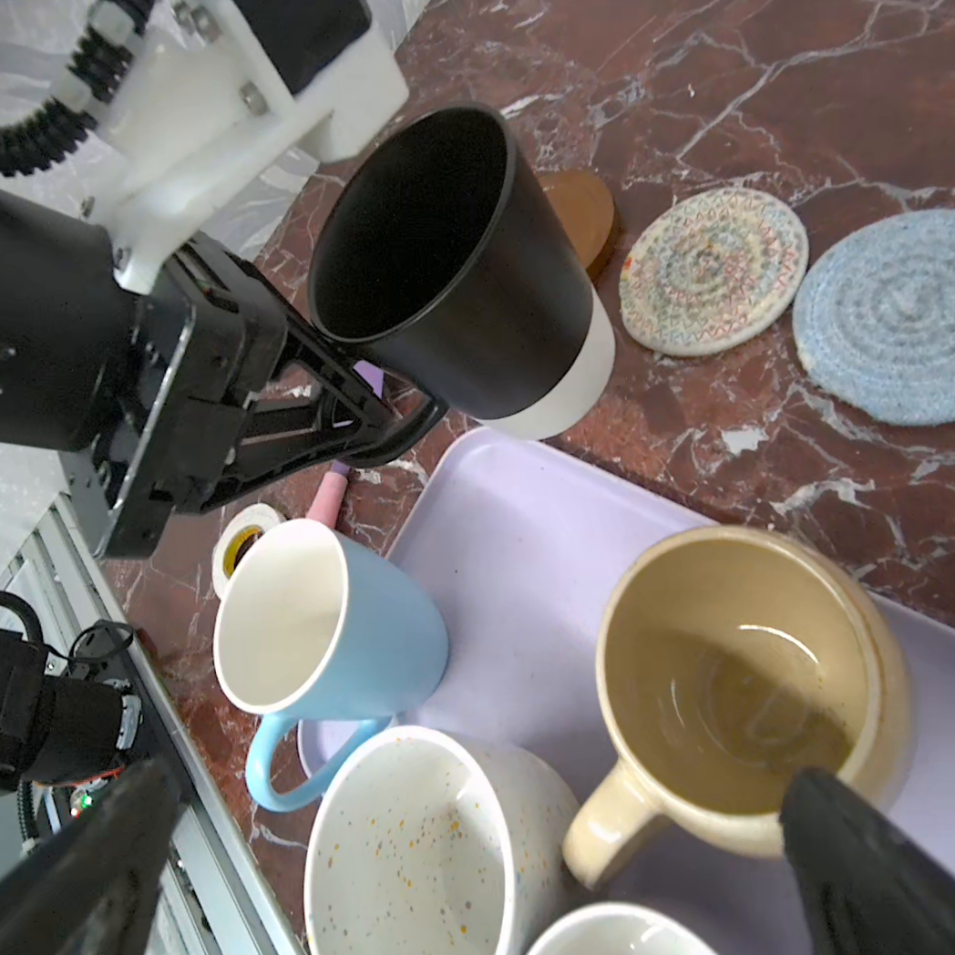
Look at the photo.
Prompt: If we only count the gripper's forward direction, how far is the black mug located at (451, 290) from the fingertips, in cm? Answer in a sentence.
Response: The fingertips would draw level with the black mug located at (451, 290) after a forward move of 13.2 centimetres.

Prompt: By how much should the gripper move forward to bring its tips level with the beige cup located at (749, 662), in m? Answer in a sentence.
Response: In the gripper's forward direction, the gap from the tips to the beige cup located at (749, 662) measures 0.131 metres.

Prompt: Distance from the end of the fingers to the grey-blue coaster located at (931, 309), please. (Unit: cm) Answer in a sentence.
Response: Measured at the fingertips, my distance to the grey-blue coaster located at (931, 309) is 31.0 centimetres.

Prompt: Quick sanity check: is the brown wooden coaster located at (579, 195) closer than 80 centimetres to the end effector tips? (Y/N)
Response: Y

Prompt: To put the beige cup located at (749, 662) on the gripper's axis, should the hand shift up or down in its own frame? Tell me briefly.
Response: Move the gripper down.

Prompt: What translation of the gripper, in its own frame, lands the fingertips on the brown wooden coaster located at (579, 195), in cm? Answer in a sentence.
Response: Go 8.3 centimetres to the right, 3.7 centimetres up and 39.7 centimetres forward.

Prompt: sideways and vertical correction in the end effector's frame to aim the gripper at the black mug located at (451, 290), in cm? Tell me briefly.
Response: Move 0.3 centimetres to the left and 4.0 centimetres up.

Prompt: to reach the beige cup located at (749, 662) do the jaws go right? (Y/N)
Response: Y

